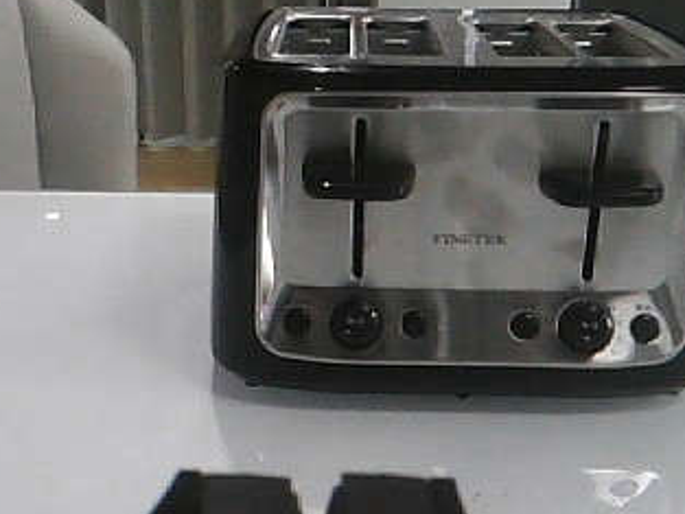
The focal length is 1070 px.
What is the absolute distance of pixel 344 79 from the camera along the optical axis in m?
0.519

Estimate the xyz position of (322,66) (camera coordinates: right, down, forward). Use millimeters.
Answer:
(-10, -92, 526)

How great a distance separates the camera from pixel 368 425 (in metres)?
0.552

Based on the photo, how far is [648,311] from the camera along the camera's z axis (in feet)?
1.810

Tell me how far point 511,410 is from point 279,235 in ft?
0.509

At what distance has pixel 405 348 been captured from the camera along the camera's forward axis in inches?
21.70

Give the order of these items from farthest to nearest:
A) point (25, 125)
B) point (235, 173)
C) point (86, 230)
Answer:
1. point (25, 125)
2. point (86, 230)
3. point (235, 173)

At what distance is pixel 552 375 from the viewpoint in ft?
1.820

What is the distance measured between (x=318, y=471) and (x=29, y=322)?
0.262 m

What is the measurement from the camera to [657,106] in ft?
1.694

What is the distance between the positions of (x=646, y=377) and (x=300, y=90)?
9.04 inches

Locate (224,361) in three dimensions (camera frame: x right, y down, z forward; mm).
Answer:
(-64, 57, 579)

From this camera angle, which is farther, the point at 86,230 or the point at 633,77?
the point at 86,230

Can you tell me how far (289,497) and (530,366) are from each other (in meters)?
0.453

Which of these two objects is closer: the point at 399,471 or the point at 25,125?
the point at 399,471

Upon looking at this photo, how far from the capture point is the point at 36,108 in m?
1.668

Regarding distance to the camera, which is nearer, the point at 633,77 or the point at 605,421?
the point at 633,77

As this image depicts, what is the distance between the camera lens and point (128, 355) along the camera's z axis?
0.631 metres

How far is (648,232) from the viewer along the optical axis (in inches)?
21.22

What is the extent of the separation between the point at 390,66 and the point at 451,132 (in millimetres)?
43

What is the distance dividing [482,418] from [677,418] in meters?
0.102

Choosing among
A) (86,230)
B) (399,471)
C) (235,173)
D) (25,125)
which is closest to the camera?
(399,471)

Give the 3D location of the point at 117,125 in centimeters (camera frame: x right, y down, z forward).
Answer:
(-35.1, -20.4, 167.4)
